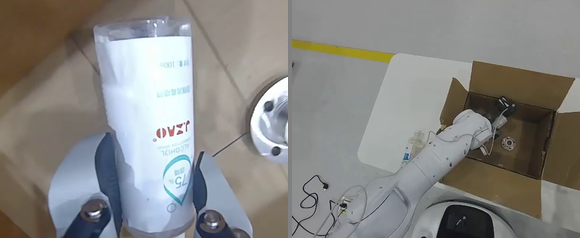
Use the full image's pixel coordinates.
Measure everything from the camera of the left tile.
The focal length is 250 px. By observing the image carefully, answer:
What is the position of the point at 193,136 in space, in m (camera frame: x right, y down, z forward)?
(0.023, 0.008, 0.117)

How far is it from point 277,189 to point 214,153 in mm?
55

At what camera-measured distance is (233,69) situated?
15.5cm

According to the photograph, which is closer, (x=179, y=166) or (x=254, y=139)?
(x=179, y=166)

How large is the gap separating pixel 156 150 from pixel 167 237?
4.5 centimetres

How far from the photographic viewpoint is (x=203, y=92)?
158 millimetres

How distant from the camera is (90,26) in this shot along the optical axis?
152 mm

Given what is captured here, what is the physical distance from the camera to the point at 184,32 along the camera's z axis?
102 millimetres

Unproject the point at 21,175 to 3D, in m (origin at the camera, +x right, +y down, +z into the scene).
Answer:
(-0.083, 0.038, 0.170)

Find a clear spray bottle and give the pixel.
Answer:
[148, 99]

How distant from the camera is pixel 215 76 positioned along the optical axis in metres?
0.156

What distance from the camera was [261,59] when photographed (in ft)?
0.502

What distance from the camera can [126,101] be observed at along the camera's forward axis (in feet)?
0.340

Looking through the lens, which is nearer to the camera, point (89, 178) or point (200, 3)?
point (89, 178)

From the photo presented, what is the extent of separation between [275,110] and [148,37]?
0.316ft

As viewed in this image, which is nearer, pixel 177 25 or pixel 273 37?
pixel 177 25

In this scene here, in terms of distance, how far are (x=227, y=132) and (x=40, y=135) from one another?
120 millimetres

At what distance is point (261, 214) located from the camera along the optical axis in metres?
0.173
